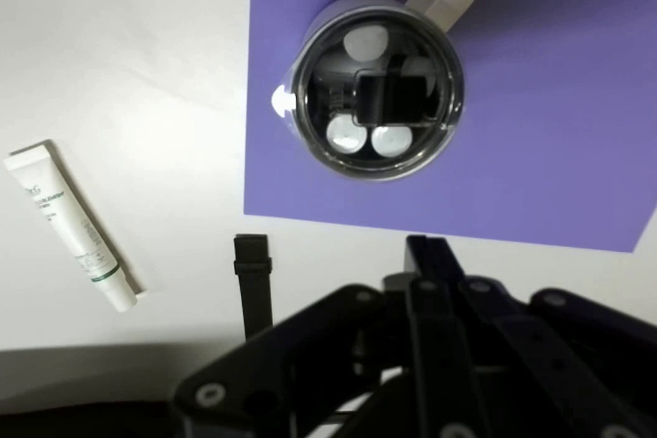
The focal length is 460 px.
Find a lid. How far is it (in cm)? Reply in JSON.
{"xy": [115, 287], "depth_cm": 36.6}
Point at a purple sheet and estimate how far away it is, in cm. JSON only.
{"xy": [596, 63], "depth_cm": 31.2}
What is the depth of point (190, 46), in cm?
29.8
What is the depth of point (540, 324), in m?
0.103
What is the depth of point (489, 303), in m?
0.120
